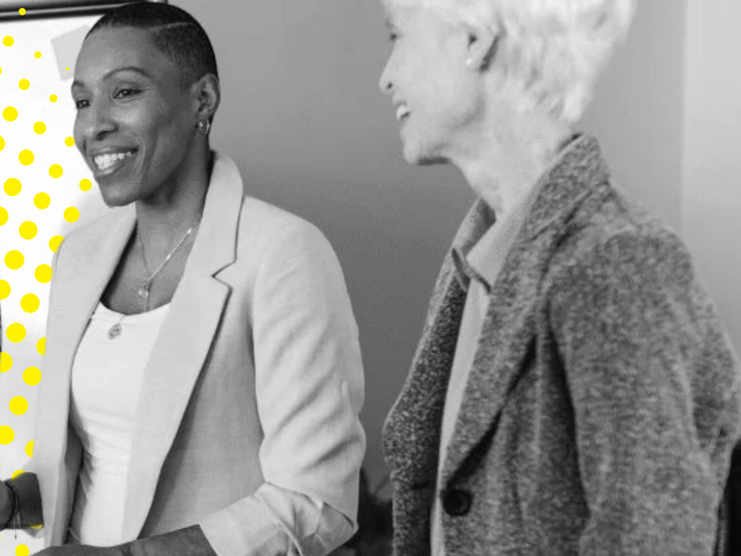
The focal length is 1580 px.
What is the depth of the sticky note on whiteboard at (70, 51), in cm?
375.8
